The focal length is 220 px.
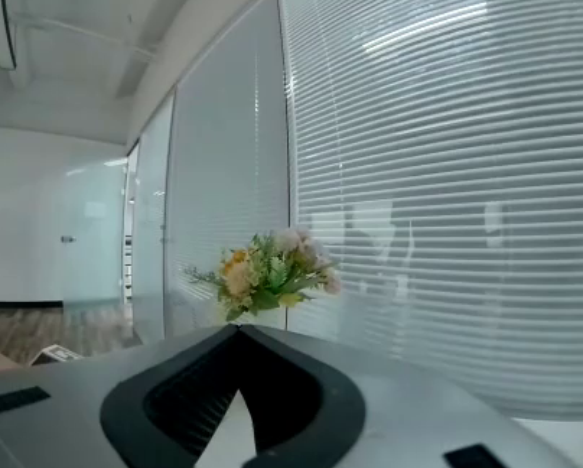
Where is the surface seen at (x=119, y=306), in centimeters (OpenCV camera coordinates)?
(-188.8, 87.6, 194.3)

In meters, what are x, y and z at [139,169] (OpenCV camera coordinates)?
(-1.409, -0.592, 1.669)

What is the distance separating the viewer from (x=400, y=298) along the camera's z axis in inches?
18.93

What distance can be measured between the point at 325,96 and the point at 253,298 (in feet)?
1.901

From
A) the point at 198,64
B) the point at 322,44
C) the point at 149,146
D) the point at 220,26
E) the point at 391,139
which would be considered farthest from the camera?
the point at 149,146

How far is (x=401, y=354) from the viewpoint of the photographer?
18.51 inches

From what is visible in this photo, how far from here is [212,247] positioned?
35.24 inches

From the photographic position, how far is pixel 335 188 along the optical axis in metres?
0.574

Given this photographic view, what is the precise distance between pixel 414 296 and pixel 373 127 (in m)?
0.404

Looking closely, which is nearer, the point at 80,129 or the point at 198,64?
the point at 198,64

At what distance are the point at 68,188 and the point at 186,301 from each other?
2089mm

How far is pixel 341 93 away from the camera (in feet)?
1.790

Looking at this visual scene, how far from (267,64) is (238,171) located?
0.444 meters

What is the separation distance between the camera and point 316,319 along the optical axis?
604 millimetres

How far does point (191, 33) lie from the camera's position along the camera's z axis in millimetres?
1076

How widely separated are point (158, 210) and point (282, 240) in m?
1.282

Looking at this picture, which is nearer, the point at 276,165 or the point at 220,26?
the point at 276,165

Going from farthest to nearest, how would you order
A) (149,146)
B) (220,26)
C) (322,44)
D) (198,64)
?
1. (149,146)
2. (198,64)
3. (220,26)
4. (322,44)

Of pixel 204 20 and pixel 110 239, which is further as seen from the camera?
pixel 110 239

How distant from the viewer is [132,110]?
2.001m

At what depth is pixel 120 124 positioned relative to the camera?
201.0 centimetres

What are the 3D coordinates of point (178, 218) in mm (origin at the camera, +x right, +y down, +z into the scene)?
(-626, -78, 1104)

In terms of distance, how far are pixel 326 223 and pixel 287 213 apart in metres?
0.134
